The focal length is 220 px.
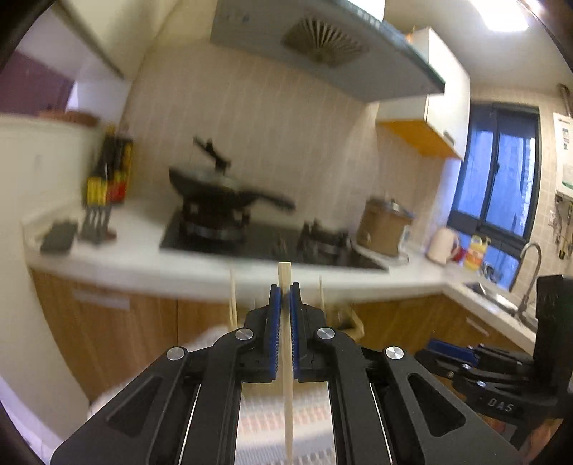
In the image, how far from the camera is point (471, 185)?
1.33 m

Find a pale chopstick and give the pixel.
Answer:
[284, 357]

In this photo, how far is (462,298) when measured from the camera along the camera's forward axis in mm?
709

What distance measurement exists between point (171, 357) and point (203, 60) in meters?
1.05

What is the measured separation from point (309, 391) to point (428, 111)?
1167 millimetres

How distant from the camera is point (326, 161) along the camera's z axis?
104.3cm

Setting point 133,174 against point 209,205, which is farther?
point 133,174

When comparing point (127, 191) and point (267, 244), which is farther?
point (127, 191)

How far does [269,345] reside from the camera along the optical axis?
0.08 meters

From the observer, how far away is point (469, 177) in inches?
53.07

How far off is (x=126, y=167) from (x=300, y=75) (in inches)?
33.76

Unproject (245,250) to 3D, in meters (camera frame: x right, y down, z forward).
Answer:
(-0.104, 0.034, 0.565)

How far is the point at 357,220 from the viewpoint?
124.4 centimetres

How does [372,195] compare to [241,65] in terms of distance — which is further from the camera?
[372,195]

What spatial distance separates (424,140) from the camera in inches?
40.03

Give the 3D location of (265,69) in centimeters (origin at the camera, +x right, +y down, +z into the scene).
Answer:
(-9.1, -75.6, 77.7)

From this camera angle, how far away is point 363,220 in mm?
1003

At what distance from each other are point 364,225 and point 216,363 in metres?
1.01
